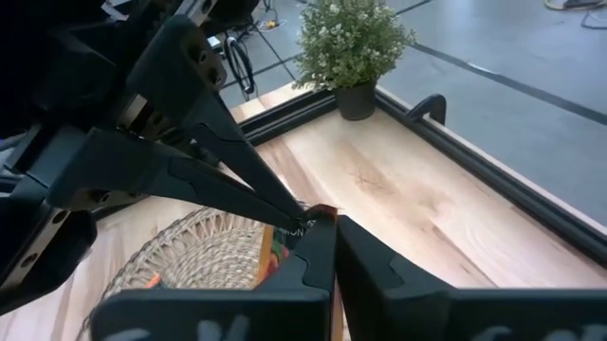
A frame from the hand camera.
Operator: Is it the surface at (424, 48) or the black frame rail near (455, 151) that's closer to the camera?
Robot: The closer one is the black frame rail near (455, 151).
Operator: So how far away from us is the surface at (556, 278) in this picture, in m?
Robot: 0.308m, roughly.
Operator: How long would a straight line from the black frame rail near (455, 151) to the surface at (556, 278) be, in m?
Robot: They're about 0.198m apart.
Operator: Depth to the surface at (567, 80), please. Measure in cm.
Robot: It's roughly 186.5cm from the lens.
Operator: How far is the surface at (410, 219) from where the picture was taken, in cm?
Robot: Its depth is about 39.8cm.
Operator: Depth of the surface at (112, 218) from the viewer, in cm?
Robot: 54.0cm from the camera.
